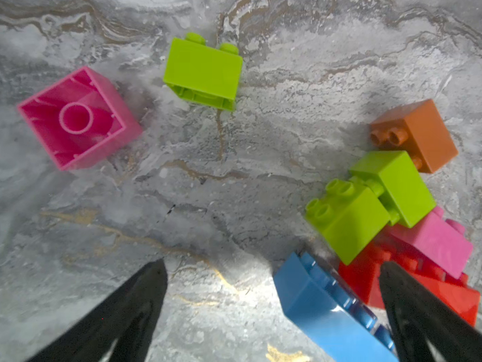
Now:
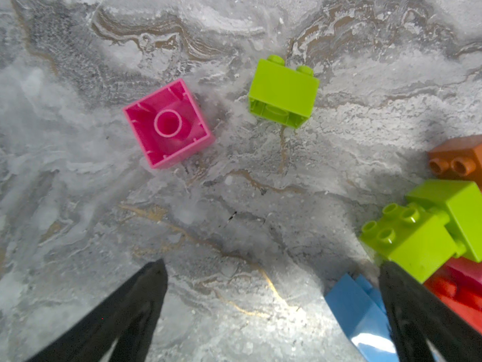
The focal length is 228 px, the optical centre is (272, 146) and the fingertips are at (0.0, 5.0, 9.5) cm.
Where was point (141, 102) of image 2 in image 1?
[39, 97]
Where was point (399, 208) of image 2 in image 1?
[340, 183]
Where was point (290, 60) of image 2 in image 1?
[221, 37]
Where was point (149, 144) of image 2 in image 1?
[57, 144]
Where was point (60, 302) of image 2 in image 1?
out of view
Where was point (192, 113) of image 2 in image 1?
[105, 104]
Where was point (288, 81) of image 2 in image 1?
[208, 61]
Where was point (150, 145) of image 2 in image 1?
[59, 144]
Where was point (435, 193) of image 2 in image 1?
[371, 165]
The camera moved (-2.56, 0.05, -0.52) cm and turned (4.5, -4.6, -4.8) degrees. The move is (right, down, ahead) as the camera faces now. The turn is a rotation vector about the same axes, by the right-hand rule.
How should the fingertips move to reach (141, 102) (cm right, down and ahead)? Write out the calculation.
In image 1: (39, 97)
Lens distortion: small
Without the rotation = (39, 97) rotated by (-4.5, 4.6, 4.8) degrees = (80, 101)
Shift in x = 80 − 141 = -61 px
Pixels from centre = 80 − 272 = -192 px
Depth = (focal length × move right − pixels from centre × move ahead) / shift = (228 × (-2.56) − (-192) × (-0.52)) / (-61) = (-583.68 − 99.84) / (-61) = -683.52 / (-61) = 11.2 cm
Right of the camera ≈ -6.4 cm
Down from the camera ≈ -2.0 cm
Offset = (right, down, depth) − fingertips = (-6.4, -2.0, 11.2) − (0.0, 5.0, 9.5) = (-6.4, -7.0, 1.7) cm
Would closing now pinch that exact spot? no
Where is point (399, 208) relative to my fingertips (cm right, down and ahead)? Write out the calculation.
In image 1: (340, 183)
Lens distortion: small
Without the rotation = (340, 183) rotated by (-4.5, 4.6, 4.8) degrees = (358, 210)
Shift in x = 358 − 399 = -41 px
Pixels from centre = 358 − 272 = 86 px
Depth = (focal length × move right − pixels from centre × move ahead) / shift = (228 × (-2.56) − 86 × (-0.52)) / (-41) = (-583.68 − (-44.72)) / (-41) = -538.96 / (-41) = 13.1 cm
Right of the camera ≈ 7.3 cm
Down from the camera ≈ 3.3 cm
Offset = (right, down, depth) − fingertips = (7.3, 3.3, 13.1) − (0.0, 5.0, 9.5) = (7.3, -1.7, 3.6) cm
Would closing now pinch that exact spot? no
